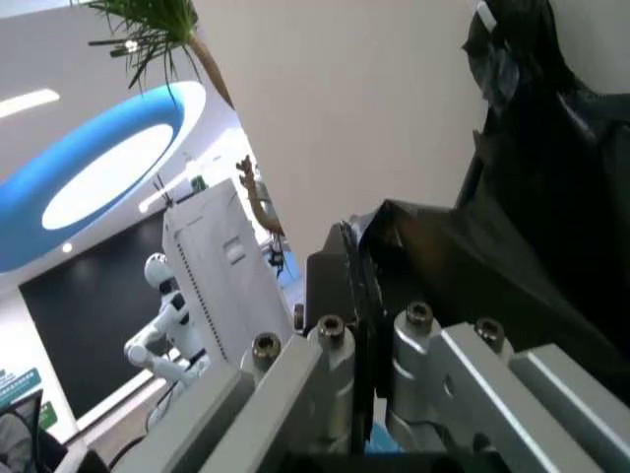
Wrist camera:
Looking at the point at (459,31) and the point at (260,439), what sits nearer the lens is the point at (260,439).
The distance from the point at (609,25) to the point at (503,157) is 8.5 cm.
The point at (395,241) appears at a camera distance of 13.1 cm.
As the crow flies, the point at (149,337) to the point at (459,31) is 240.4 cm.
